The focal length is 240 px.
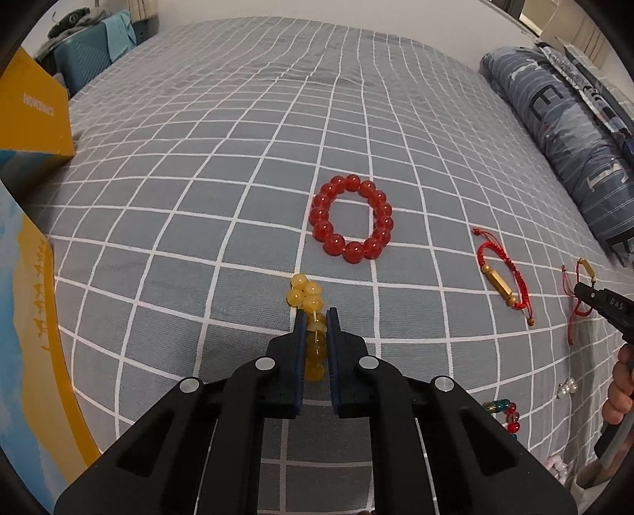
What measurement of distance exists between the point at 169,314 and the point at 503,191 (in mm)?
391

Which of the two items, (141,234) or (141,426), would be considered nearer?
(141,426)

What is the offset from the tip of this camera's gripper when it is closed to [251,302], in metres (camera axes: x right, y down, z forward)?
(-0.037, -0.010, 0.005)

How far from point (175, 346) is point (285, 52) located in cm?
65.6

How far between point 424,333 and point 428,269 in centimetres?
4.9

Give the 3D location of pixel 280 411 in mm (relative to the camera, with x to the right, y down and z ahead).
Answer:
(-10, 44, 62)

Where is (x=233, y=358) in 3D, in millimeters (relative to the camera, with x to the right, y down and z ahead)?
(-44, 52, 118)

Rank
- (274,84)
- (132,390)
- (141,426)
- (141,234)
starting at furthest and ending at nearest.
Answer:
(274,84) → (141,234) → (132,390) → (141,426)

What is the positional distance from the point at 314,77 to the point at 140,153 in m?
0.33

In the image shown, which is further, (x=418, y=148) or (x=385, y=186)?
(x=418, y=148)

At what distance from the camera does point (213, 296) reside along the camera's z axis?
133 mm

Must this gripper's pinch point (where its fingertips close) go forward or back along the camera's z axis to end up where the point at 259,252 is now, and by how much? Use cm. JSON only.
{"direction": "forward", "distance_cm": 2.3}

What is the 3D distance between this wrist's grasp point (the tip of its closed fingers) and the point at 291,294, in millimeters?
21

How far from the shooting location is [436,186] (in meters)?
0.22

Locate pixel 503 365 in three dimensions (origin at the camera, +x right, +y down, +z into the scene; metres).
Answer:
(0.141, 0.079, 0.130)

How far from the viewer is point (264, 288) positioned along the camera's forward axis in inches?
5.56

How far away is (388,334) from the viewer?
0.14 meters

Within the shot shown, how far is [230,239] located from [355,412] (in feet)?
0.42

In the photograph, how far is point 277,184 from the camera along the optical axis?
0.19 m

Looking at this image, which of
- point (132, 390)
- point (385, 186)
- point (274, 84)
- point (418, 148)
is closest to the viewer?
point (132, 390)

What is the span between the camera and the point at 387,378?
0.219 feet

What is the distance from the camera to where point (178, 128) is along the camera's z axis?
0.728 feet

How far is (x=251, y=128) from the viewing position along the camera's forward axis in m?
0.23

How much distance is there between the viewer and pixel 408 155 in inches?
9.65

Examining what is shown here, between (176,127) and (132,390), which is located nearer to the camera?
(132,390)

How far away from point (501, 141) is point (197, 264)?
614mm

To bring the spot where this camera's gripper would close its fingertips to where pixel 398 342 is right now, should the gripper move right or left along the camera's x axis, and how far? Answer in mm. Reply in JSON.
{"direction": "right", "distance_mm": 50}
